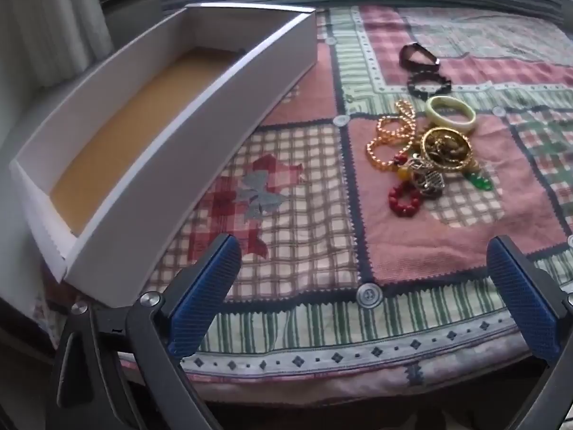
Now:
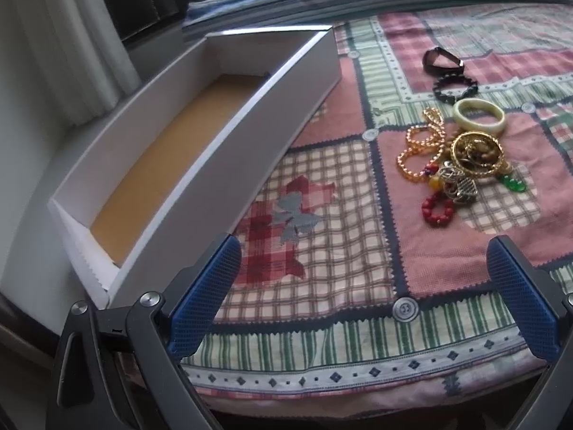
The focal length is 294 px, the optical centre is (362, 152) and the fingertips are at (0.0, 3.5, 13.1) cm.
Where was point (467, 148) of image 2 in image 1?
[437, 142]
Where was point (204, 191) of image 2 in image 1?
[171, 160]
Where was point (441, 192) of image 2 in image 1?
[409, 182]
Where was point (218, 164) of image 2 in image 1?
[187, 134]
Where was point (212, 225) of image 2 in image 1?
[176, 198]
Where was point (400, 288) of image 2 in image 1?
[365, 273]
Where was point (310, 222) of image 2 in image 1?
[275, 202]
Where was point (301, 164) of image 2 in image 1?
[269, 142]
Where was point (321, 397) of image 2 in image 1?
[283, 382]
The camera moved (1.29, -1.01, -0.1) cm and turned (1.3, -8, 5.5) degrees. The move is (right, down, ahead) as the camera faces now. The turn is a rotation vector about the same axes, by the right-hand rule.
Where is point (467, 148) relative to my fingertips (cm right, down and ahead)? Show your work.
In image 1: (437, 142)
Lens distortion: too large to triangulate
Depth ≈ 34.4 cm
Right of the camera ≈ 12.9 cm
Down from the camera ≈ -0.5 cm
Offset = (right, down, depth) - fingertips = (12.9, -0.5, 34.4) - (0.0, 3.5, 13.1) = (12.9, -4.0, 21.3) cm
Between the fingers? no
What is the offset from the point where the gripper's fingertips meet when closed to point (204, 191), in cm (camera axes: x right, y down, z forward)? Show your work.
In image 1: (171, 160)
Lens distortion: too large to triangulate
Depth ≈ 26.8 cm
Right of the camera ≈ -16.1 cm
Down from the camera ≈ 4.0 cm
Offset = (right, down, depth) - fingertips = (-16.1, 4.0, 26.8) - (0.0, 3.5, 13.1) = (-16.1, 0.5, 13.7) cm
Between the fingers? no
